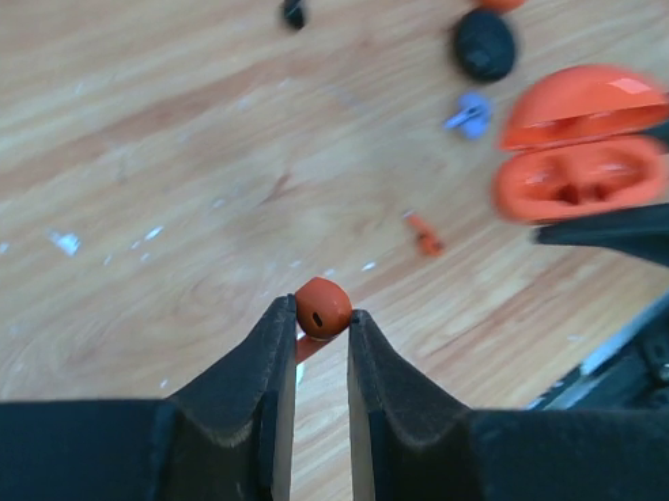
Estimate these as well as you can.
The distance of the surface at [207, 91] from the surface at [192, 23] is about 1.5 in.
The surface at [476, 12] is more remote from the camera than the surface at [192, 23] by 2.0 in.
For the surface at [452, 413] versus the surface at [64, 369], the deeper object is the surface at [64, 369].
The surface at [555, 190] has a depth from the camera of 6.1 in.
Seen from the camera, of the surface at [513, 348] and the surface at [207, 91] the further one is the surface at [513, 348].
